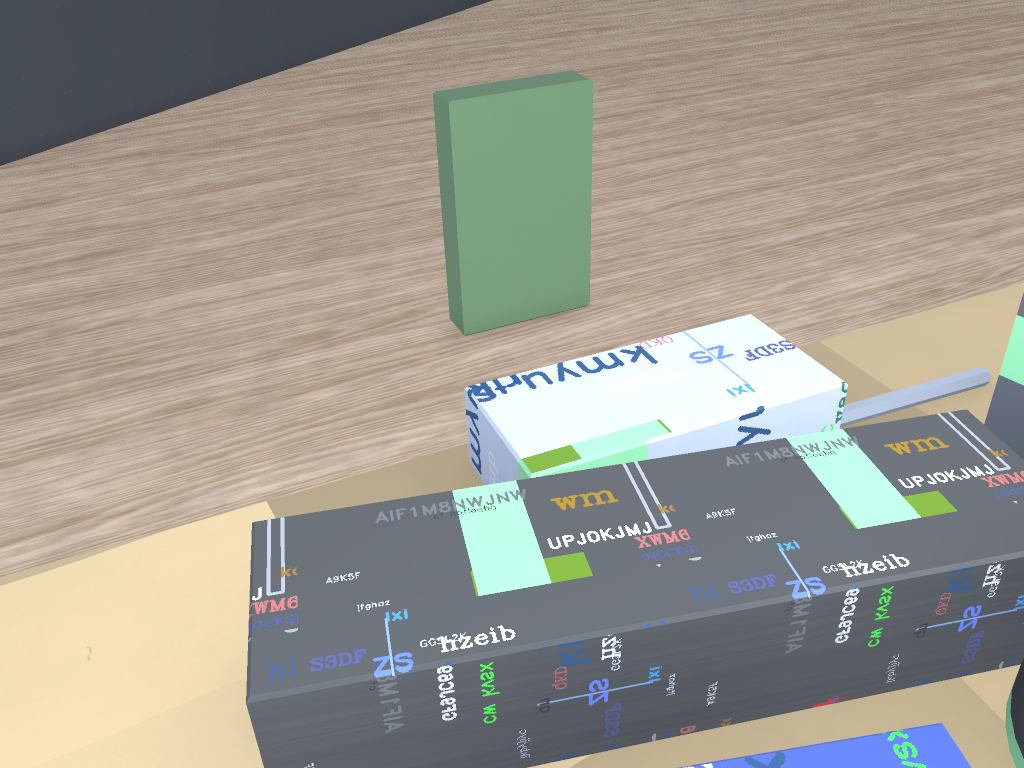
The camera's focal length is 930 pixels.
Is the gap between the camera and the point at <223, 370> smaller than 2000 millimeters?
yes
Does the box near <651, 402> lie farther from the camera than the point at <920, 501>?
yes
At what distance from the camera does the point at <230, 656> appear in mm?
approx. 212 millimeters
How much distance separates the camera from the point at <802, 149> in mm?
approx. 2484 millimeters
The point at <626, 89> is how far from the camera in mm?
approx. 3018 millimeters
Let me check the distance from the box near <651, 402> to the point at <626, 89>. (Unit: mm)
approx. 2952 millimeters
